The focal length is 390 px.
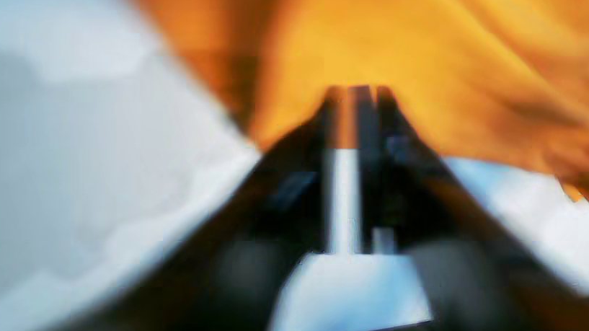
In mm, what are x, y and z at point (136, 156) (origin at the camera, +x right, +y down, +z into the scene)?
(-64, -4, 174)

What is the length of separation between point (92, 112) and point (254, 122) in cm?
6.1

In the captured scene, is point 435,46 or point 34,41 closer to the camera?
point 34,41

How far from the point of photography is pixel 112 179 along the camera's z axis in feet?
0.58

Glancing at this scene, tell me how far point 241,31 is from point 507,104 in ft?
0.58

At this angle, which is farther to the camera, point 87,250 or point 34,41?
point 87,250

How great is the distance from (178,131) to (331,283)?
0.15 meters

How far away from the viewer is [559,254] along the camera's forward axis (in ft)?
1.25

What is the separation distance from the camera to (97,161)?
17.0cm

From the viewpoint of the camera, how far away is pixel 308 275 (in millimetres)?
259

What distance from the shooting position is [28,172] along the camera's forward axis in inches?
6.43

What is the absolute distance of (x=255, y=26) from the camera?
0.516ft

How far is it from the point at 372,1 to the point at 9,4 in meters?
0.13

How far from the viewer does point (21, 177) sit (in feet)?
0.54

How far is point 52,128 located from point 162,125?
0.121 feet

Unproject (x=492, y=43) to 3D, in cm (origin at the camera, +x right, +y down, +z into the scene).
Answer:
(11.1, -6.8, 20.1)

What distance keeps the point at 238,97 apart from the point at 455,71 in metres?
0.12

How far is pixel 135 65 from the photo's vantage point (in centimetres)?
15.5

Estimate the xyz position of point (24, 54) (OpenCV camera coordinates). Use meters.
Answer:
(-0.089, -0.038, 0.142)

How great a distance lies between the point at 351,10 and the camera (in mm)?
168
